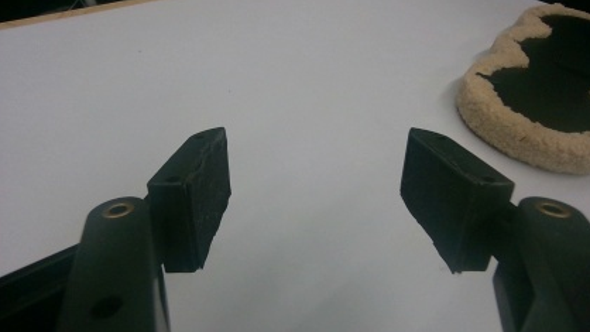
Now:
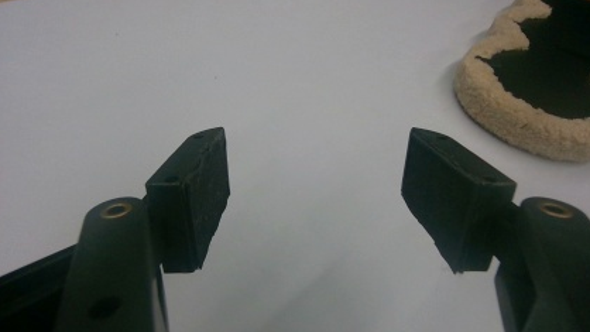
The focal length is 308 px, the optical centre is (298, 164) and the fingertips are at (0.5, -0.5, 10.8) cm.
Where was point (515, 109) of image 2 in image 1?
[514, 122]
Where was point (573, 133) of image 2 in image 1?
[570, 146]
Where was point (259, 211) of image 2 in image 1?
[262, 215]
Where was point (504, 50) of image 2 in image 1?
[504, 67]
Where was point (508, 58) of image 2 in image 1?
[508, 75]
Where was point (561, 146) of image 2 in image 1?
[558, 158]
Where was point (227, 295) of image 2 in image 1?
[228, 299]
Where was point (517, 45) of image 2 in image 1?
[517, 63]
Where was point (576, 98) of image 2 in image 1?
[574, 113]
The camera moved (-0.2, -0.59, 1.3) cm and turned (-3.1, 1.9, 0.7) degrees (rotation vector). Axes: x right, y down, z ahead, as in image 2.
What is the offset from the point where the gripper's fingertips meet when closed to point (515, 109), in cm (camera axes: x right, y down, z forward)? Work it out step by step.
In image 1: (514, 122)
Lens distortion: small
Corrected for the turn = (514, 122) rotated by (3.1, -1.9, -0.7) degrees = (500, 103)
Parallax in x = 500 - 515 = -15 px
Pixels from centre = 500 - 298 = 202 px
Depth = (focal length × move right - pixels from centre × move ahead) / parallax = (308 × (-0.2) - 202 × 1.3) / (-15) = (-61.6 - 262.6) / (-15) = -324.2 / (-15) = 21.6 cm
Right of the camera ≈ 15.5 cm
Down from the camera ≈ -3.9 cm
Offset = (right, down, depth) - fingertips = (15.5, -3.9, 21.6) - (0.5, -0.5, 10.8) = (15.0, -3.4, 10.8) cm
Between the fingers? no
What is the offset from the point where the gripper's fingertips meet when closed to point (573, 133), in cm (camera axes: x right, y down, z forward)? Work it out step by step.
In image 1: (570, 146)
Lens distortion: small
Corrected for the turn = (570, 146) rotated by (3.1, -1.9, -0.7) degrees = (553, 127)
Parallax in x = 553 - 573 = -20 px
Pixels from centre = 553 - 298 = 255 px
Depth = (focal length × move right - pixels from centre × move ahead) / parallax = (308 × (-0.2) - 255 × 1.3) / (-20) = (-61.6 - 331.5) / (-20) = -393.1 / (-20) = 19.7 cm
Right of the camera ≈ 17.9 cm
Down from the camera ≈ -2.0 cm
Offset = (right, down, depth) - fingertips = (17.9, -2.0, 19.7) - (0.5, -0.5, 10.8) = (17.4, -1.5, 8.9) cm
Between the fingers? no
